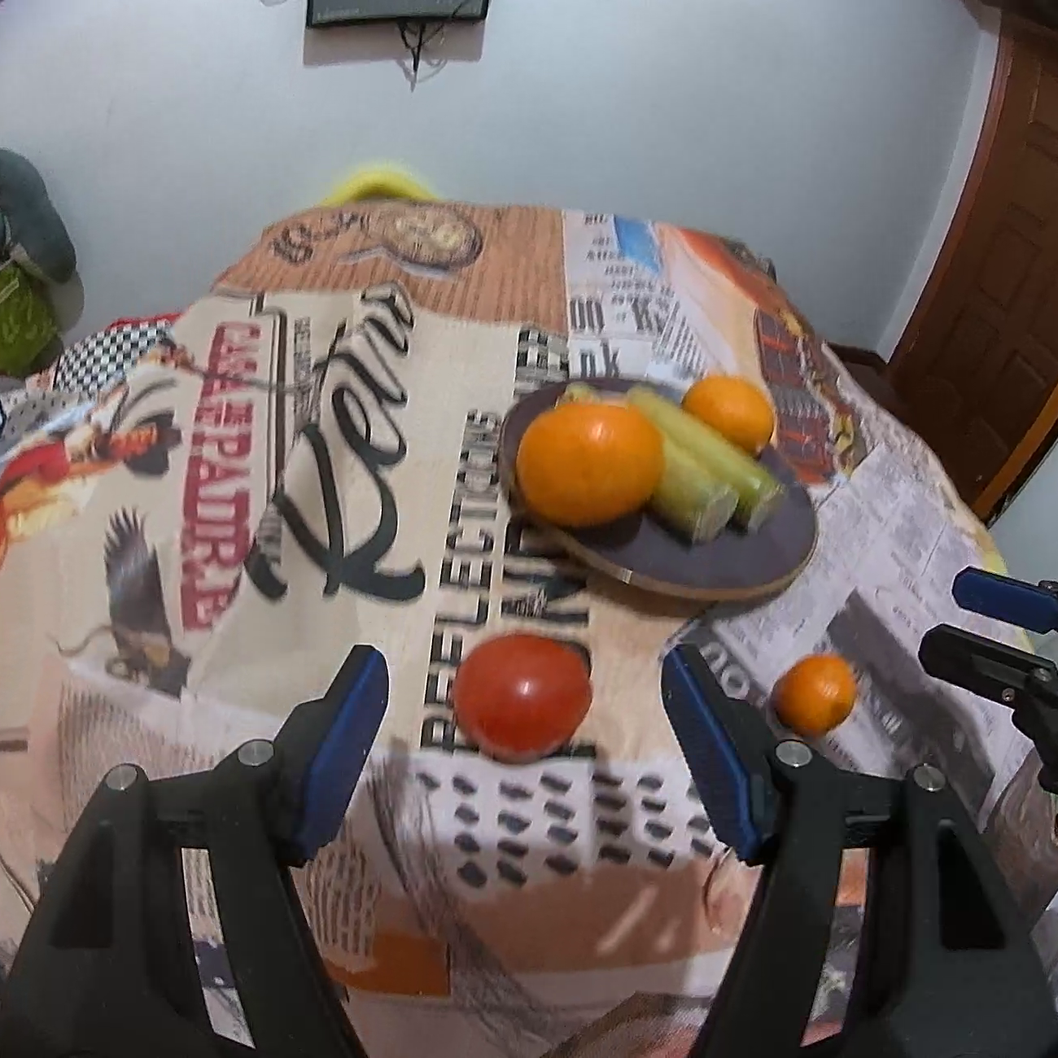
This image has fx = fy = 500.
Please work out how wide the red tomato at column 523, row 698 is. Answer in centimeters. Approx. 4.8cm
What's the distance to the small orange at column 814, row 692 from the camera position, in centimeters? Approx. 18.1cm
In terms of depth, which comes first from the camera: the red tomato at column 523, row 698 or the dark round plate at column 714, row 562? The red tomato
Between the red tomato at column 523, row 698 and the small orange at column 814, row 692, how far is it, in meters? Approx. 0.127m
